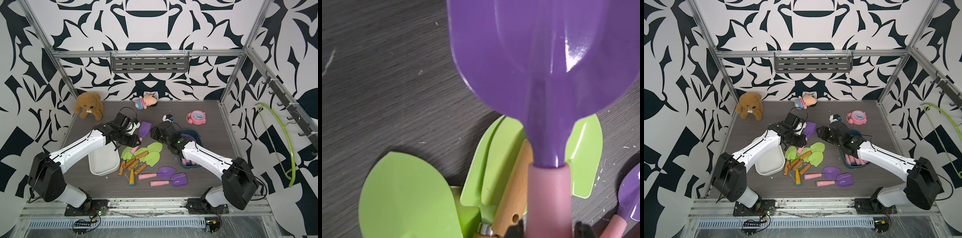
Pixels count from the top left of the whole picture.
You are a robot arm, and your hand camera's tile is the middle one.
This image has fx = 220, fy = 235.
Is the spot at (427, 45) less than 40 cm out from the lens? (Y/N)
Y
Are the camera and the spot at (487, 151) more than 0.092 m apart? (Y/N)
Y
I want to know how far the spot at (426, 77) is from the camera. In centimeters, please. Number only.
20.8
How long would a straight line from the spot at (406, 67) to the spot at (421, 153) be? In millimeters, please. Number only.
68
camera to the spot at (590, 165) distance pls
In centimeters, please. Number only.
22.2
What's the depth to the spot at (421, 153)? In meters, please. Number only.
0.210
